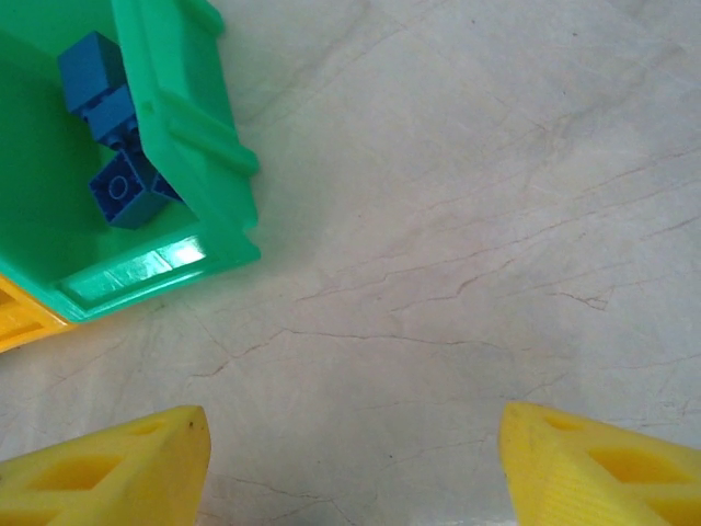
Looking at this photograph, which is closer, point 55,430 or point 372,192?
point 372,192

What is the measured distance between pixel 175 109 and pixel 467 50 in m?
0.132

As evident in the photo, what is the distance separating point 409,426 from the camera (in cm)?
19.7

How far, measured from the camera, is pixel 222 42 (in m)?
0.250

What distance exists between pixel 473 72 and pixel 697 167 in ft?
0.318

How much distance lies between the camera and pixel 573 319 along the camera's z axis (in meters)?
0.176

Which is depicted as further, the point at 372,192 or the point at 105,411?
the point at 105,411

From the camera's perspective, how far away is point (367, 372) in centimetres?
20.6

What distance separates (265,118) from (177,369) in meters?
0.151

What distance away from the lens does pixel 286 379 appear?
0.222 metres

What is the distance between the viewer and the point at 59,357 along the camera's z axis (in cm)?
28.4

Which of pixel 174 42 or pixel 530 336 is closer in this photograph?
pixel 530 336

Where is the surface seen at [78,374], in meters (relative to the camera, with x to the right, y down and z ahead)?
(-0.173, 0.071, 0.277)

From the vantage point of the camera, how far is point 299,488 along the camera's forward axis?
215 mm

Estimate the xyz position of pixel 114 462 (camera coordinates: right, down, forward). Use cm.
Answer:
(-3.7, 3.2, 6.9)

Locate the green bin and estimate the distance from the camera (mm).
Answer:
(181, 122), 172 mm

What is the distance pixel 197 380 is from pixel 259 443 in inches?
1.97

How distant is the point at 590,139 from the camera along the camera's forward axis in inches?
6.98
